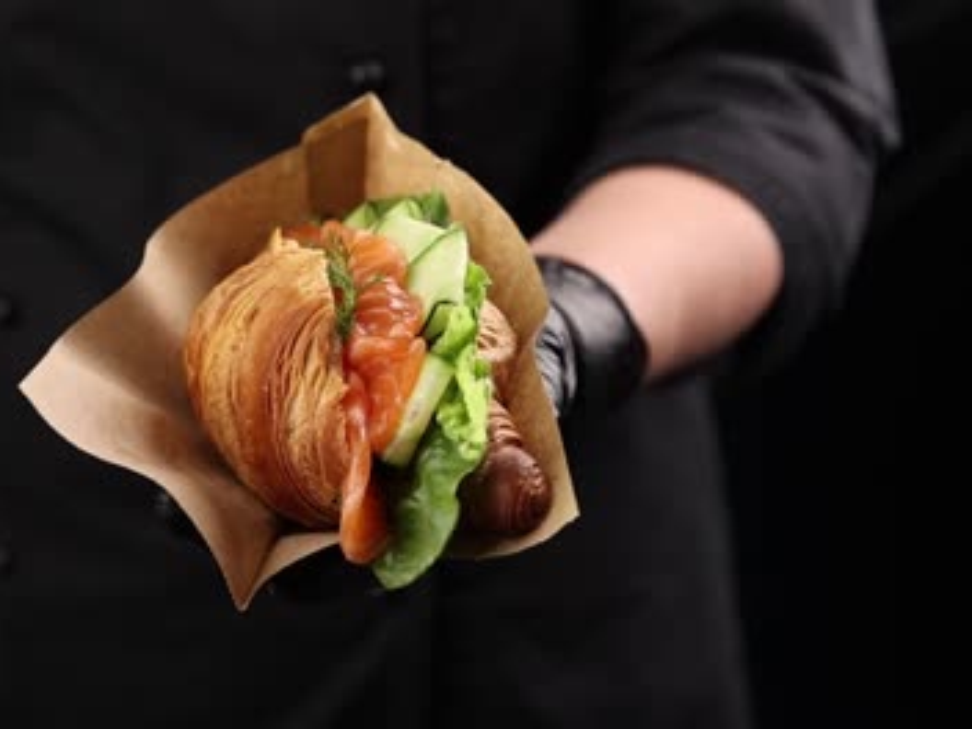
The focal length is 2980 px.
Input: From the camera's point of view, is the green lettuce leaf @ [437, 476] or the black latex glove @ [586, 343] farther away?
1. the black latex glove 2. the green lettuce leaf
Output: 1. the black latex glove
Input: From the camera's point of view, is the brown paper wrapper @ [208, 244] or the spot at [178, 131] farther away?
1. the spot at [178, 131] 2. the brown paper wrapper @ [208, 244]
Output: 1. the spot at [178, 131]
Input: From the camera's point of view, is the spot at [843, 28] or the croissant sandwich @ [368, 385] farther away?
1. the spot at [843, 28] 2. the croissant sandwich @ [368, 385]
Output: 1. the spot at [843, 28]
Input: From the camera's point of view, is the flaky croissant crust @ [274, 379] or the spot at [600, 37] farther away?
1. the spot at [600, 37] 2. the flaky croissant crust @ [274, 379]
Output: 1. the spot at [600, 37]
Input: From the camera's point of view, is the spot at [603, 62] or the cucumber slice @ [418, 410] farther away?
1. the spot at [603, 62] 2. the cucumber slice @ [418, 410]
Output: 1. the spot at [603, 62]
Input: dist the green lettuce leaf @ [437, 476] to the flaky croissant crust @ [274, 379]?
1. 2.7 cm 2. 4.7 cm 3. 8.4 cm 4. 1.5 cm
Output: 3. 8.4 cm
